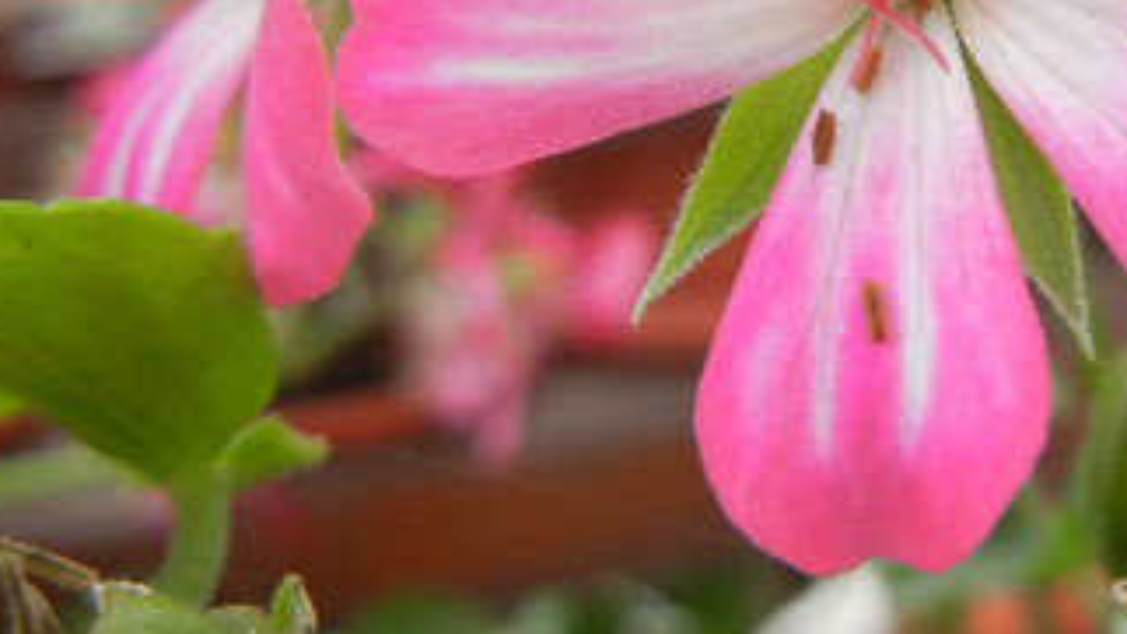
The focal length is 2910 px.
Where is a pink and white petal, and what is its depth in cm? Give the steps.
Location: (880, 334)
Endpoints: (845, 565), (936, 12)
Size in pixels = √((936 − 845)² + (565 − 12)²) = 560 px
True size ≈ 2.1 cm
Distance = focal length × true size ÷ size in pixels = 2910 × 2.1 ÷ 560 = 10.9 cm
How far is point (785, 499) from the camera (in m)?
0.109
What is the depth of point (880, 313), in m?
0.112
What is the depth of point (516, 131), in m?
0.113
